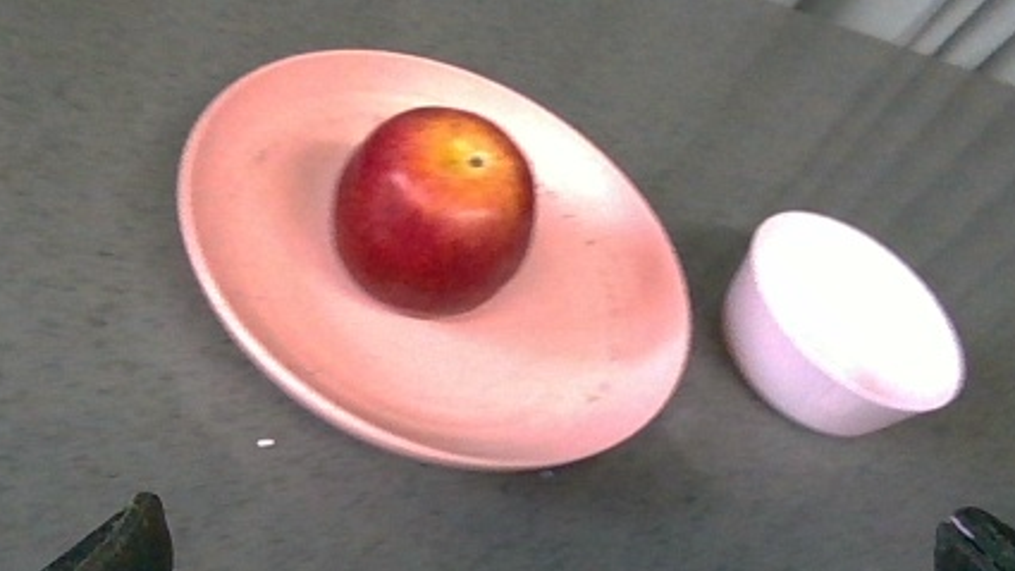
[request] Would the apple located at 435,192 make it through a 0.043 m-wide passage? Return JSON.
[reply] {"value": false}
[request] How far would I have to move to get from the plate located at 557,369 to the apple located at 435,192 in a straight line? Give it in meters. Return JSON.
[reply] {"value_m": 0.099}
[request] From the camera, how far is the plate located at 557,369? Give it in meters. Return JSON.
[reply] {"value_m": 0.398}
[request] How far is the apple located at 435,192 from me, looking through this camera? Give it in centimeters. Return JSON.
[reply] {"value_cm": 34.1}
